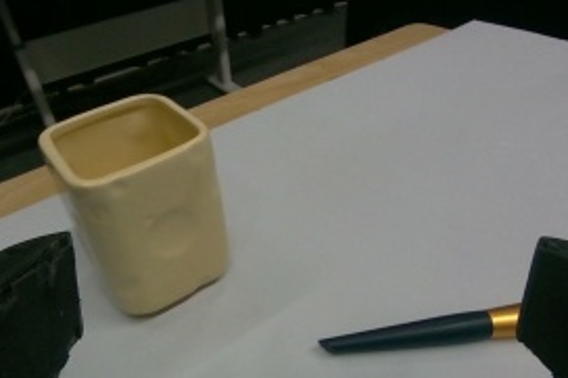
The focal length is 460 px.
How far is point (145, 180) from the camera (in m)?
0.23
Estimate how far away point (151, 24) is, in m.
1.70
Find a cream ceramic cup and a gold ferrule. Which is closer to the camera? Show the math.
Cream ceramic cup: pixel (128, 153), depth: about 30.8 cm
Gold ferrule: pixel (504, 314), depth: about 26.2 cm
Compare the depths: 26.2 < 30.8
Closer to the camera: gold ferrule
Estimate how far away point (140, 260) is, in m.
0.26
